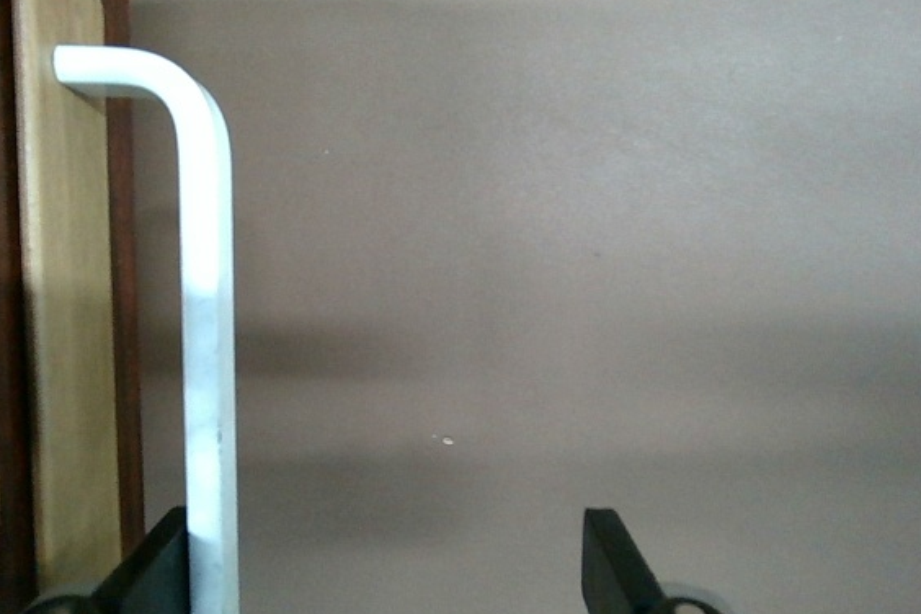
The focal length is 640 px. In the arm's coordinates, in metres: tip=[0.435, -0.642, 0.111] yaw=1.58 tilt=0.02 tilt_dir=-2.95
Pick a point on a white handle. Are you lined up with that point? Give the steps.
White handle: pixel (102, 71)
Where the gripper would land: (415, 422)
Gap right in the image ≈ -0.057 m
Gap up in the image ≈ 0.114 m
Image right, in the arm's axes = (cos(yaw), sin(yaw)) = (cos(1.58), sin(1.58)) = (-0.009, 1.000)
Image up, in the arm's axes = (-sin(yaw), cos(yaw)) = (-1.000, -0.009)
Move = gap right × image right + gap up × image up = -0.057 × (-0.009, 1.000) + 0.114 × (-1.000, -0.009) = (-0.113, -0.058) m
New position = tip + move = (0.435, -0.642) + (-0.113, -0.058) = (0.322, -0.700) m
Length of the move = √((-0.113)² + (-0.058)²) = 0.127 m
Lined up (within 0.02 m)? 0.127 ≥ 0.02, so no
